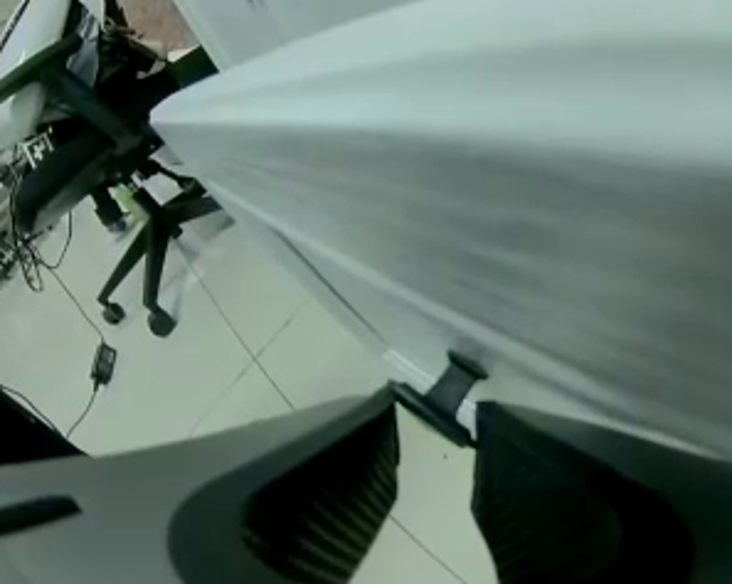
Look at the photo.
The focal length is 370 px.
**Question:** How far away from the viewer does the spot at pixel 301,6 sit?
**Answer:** Its depth is about 323 mm.

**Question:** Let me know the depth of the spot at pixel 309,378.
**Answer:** I'd estimate 593 mm.

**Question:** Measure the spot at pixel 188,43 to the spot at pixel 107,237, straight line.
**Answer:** About 1061 mm.

